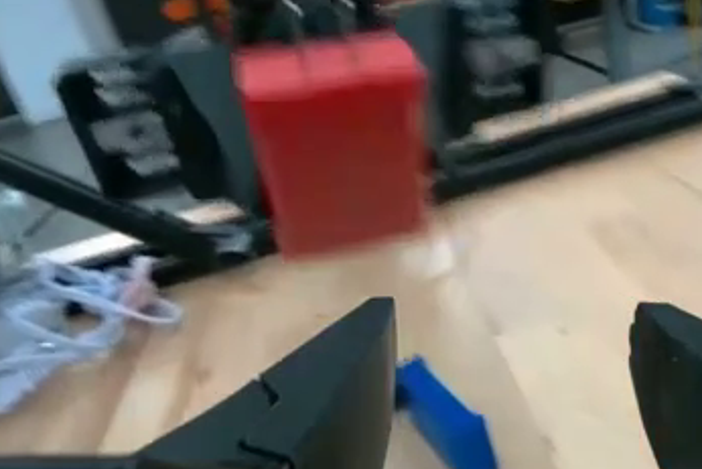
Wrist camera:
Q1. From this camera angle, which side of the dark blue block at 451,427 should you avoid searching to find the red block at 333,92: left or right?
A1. right

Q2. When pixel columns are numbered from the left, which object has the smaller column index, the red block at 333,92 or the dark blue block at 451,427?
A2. the red block

